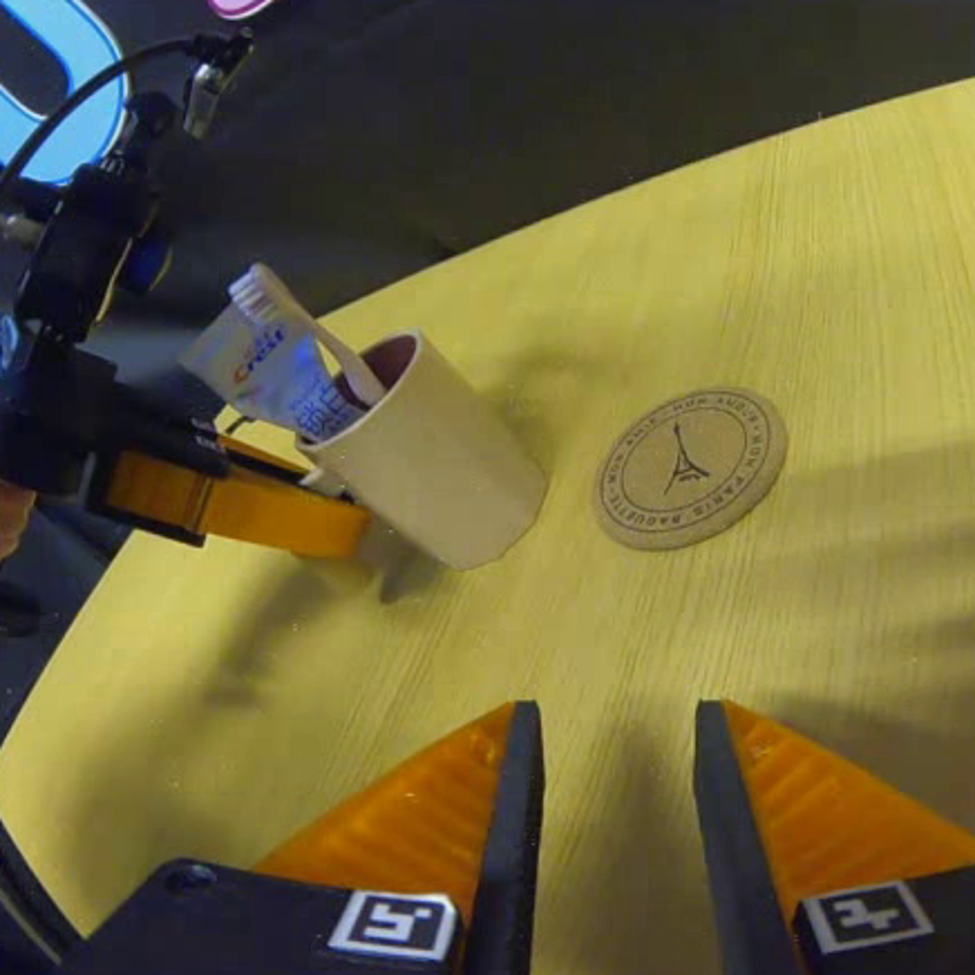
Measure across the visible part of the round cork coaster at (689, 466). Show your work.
Actual size ≈ 8.9 cm
Edges: (600, 514), (782, 423)
Apparent size = √((782 - 600)² + (514 - 423)²) = 203 px
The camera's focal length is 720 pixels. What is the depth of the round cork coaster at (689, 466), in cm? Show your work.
Distance from the camera = focal length · actual size / apparent size = 720 · 8.9 / 203 = 31.6 cm
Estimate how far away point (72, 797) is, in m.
0.355
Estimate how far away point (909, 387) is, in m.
0.262
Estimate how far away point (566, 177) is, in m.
0.560
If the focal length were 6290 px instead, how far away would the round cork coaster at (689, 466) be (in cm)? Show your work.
Distance from the camera = focal length · actual size / apparent size = 6290 · 8.9 / 203 = 275.8 cm
